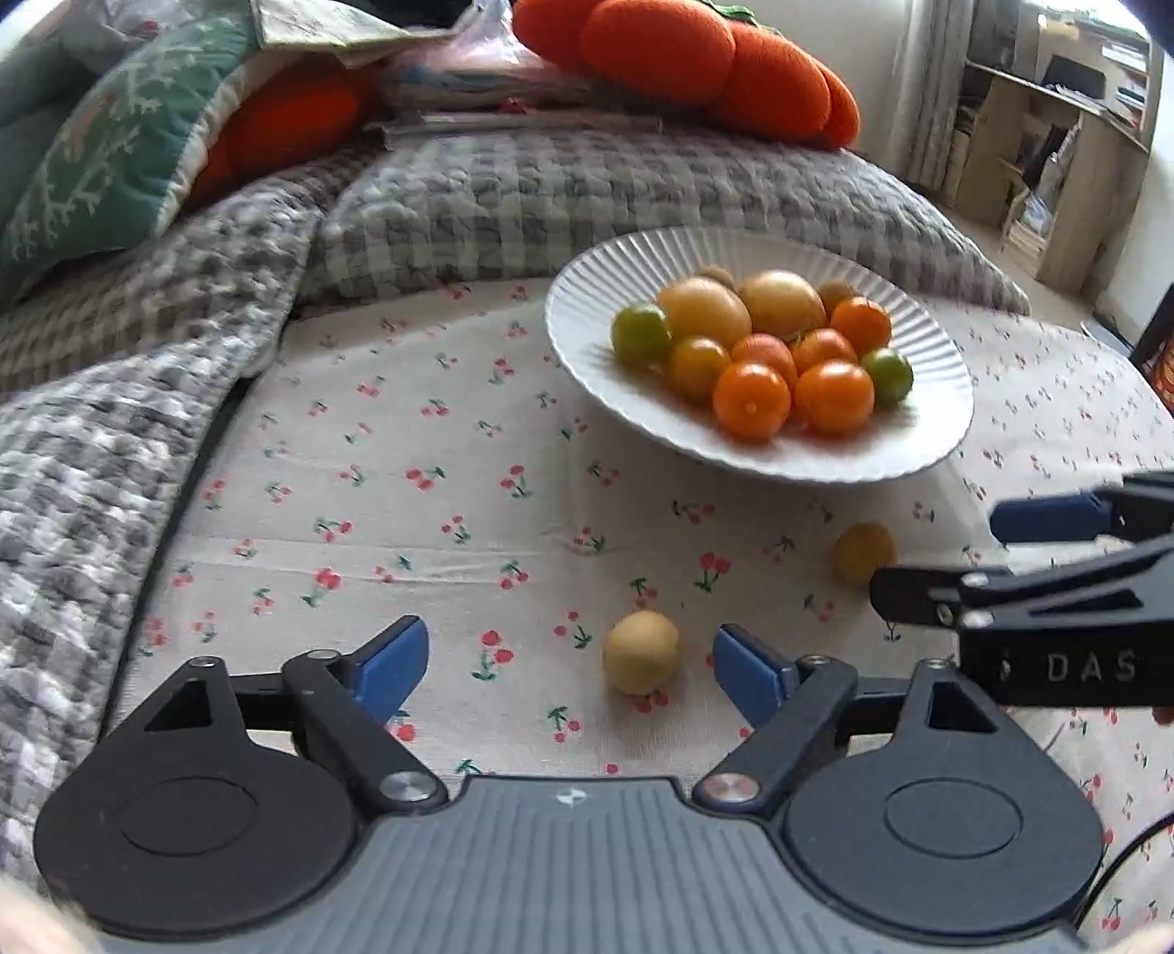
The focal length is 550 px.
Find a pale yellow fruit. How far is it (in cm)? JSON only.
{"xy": [642, 647], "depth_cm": 16.3}
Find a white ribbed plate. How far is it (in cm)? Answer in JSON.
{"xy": [625, 269], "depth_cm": 28.1}
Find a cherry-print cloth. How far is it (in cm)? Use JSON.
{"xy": [417, 459], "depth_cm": 24.3}
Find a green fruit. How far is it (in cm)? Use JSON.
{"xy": [890, 372], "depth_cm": 21.0}
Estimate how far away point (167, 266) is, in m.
0.286
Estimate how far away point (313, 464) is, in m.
0.243
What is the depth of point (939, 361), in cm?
22.5
